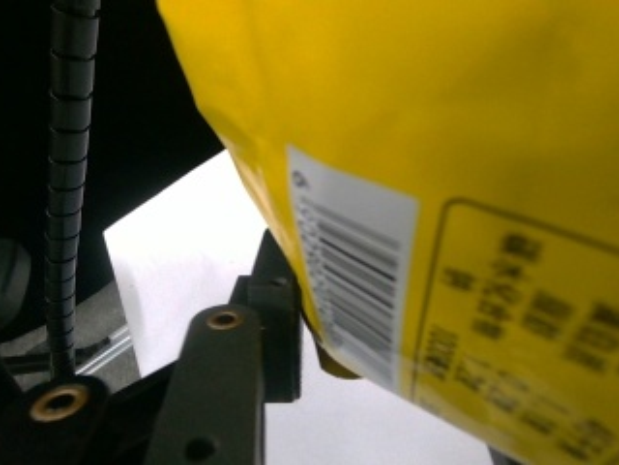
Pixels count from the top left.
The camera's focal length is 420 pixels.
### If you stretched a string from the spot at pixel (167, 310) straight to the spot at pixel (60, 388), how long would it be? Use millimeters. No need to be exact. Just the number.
248

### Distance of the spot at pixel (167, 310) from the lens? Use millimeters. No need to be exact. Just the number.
304

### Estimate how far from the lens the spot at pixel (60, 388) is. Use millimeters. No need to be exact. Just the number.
66

